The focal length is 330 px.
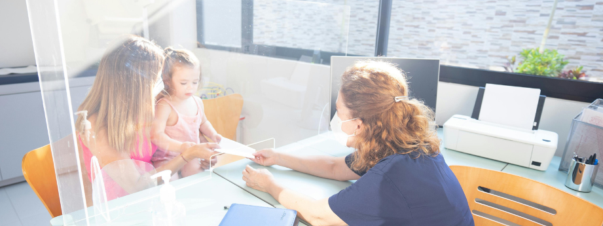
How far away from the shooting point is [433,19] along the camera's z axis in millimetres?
2105

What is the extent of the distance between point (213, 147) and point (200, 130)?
10cm

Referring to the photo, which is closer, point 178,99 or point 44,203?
point 178,99

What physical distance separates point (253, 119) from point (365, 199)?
2.19ft

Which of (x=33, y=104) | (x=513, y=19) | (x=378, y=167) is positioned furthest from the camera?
(x=33, y=104)

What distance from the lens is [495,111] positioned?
1661mm

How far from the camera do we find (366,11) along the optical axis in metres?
2.35

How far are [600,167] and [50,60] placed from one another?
1818 millimetres

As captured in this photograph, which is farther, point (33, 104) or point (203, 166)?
point (33, 104)

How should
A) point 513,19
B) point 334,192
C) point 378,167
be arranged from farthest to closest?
point 513,19 > point 334,192 > point 378,167

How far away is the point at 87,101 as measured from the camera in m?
0.81

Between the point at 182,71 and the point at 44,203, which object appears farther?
the point at 44,203

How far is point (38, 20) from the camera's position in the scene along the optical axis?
762 millimetres

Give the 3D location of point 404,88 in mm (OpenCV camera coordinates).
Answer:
(309, -75, 999)

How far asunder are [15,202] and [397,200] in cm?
274

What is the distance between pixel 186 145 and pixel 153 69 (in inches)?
11.8

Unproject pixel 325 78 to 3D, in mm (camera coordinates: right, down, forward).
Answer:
(129, -187, 1828)

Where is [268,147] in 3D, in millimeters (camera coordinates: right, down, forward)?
(-146, 152, 1452)

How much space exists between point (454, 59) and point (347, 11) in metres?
0.74

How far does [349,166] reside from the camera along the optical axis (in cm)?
121

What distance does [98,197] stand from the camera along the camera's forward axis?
0.88m

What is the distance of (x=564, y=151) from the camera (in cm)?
141

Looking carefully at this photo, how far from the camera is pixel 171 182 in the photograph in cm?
110
